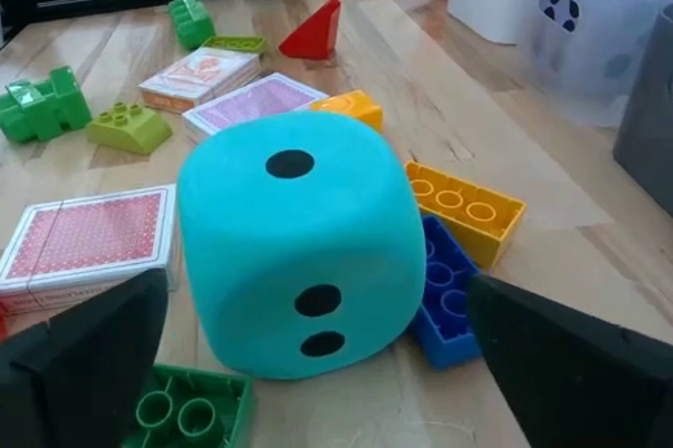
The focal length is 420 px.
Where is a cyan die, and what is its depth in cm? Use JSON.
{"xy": [302, 227], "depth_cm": 12.2}
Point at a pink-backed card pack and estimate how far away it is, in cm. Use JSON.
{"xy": [90, 240], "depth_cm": 21.9}
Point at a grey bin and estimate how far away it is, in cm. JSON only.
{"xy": [655, 143], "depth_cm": 21.9}
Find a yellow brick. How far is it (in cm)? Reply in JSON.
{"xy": [352, 104], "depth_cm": 27.5}
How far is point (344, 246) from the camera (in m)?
0.123
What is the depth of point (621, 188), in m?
0.237
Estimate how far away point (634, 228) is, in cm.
21.4
